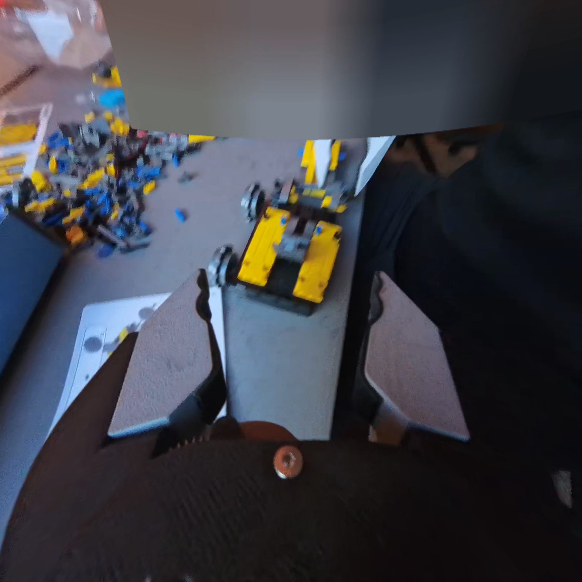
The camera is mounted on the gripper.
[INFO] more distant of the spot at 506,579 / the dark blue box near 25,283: dark blue box near 25,283
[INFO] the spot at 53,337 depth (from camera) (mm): 212
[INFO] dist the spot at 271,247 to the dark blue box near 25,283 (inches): 8
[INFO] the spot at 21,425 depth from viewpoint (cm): 18
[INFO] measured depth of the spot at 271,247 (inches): 8
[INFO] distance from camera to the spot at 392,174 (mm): 414
